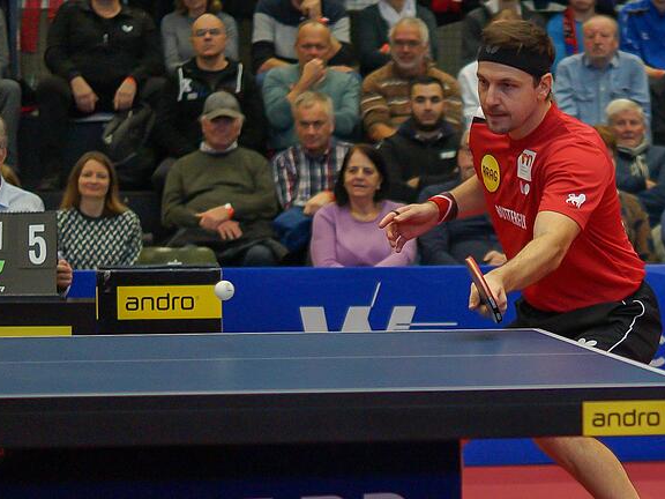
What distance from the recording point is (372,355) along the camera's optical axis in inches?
261

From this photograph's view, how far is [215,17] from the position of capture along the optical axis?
1670cm

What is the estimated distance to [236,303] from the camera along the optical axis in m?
12.7

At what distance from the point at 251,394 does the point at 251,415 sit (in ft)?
0.17

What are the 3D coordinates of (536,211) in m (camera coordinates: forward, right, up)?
(8.29, 0.69, 0.13)

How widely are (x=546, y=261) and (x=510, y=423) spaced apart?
1.89 m

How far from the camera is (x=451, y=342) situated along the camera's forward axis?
716 cm

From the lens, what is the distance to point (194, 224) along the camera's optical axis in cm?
1526

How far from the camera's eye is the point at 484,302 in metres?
6.66

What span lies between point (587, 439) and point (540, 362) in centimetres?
144

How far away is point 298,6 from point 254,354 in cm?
1144

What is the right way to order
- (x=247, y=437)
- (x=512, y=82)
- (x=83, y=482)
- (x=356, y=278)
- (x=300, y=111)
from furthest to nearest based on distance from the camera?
(x=300, y=111) → (x=356, y=278) → (x=512, y=82) → (x=83, y=482) → (x=247, y=437)

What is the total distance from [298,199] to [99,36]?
2482mm

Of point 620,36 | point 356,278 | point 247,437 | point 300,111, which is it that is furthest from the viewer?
point 620,36

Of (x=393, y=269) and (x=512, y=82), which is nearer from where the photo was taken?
(x=512, y=82)

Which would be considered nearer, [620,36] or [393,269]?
[393,269]

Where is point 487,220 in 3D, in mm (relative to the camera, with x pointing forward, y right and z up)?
(14938, 949, 180)

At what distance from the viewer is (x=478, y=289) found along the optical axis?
6587 millimetres

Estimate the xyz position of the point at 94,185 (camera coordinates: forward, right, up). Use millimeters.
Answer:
(14104, -1373, 369)

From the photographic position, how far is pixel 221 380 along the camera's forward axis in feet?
18.7

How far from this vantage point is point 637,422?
17.6 feet

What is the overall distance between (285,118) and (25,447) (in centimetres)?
1164

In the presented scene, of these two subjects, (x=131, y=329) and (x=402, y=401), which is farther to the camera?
(x=131, y=329)
